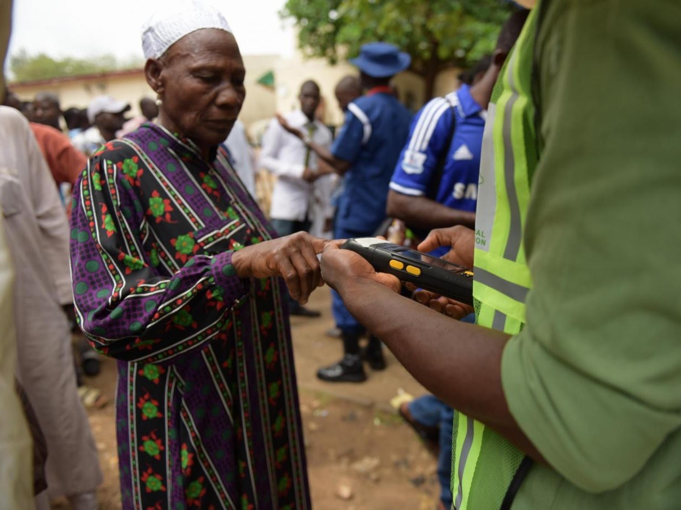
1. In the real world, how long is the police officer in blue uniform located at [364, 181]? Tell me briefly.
It's about 1.78 m long.
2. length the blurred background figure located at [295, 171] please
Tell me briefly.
Approximately 1.52 m.
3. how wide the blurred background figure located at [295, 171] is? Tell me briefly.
Looks like 0.45 m.
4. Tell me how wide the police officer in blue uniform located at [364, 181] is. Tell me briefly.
It's about 0.46 m across.
